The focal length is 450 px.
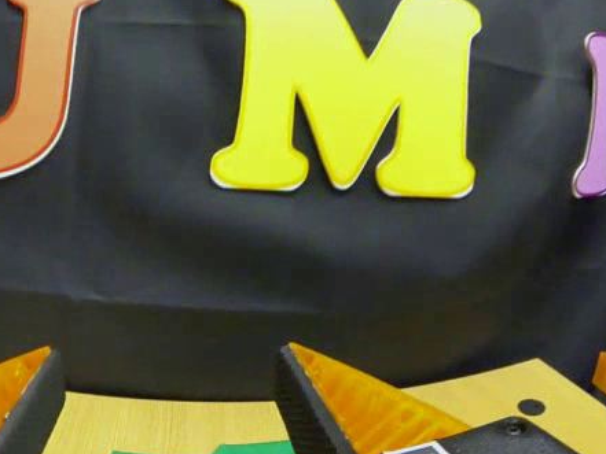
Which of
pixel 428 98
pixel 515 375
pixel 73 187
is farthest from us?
pixel 515 375

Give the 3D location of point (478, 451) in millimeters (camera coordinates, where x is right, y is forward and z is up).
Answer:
(41, 76, -53)

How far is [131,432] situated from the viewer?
17.80 inches

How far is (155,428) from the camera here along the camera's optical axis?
1.548 feet

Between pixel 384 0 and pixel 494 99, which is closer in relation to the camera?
pixel 384 0

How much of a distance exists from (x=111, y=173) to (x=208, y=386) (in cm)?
33.5

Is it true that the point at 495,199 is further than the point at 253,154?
Yes

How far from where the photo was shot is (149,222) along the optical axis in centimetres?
46.3

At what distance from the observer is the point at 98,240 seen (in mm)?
454

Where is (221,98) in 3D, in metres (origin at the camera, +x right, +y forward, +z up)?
(-0.084, 0.454, 0.160)

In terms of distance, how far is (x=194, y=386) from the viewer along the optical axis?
21.04 inches

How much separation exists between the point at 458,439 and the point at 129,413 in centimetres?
52.3

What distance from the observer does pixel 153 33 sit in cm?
42.4

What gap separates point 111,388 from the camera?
20.01 inches

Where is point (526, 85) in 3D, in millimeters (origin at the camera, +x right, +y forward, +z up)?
(310, 503, 192)

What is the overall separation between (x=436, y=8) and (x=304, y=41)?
189 mm

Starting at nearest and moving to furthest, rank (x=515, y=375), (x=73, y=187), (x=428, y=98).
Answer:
(x=73, y=187) → (x=428, y=98) → (x=515, y=375)

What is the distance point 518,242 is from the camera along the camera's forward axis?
57.1 centimetres

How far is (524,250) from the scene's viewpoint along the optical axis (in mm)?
584

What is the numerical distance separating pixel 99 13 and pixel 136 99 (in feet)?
0.42

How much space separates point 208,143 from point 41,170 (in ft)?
0.63

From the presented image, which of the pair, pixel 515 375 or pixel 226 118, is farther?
pixel 515 375

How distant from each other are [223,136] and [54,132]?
19.2cm
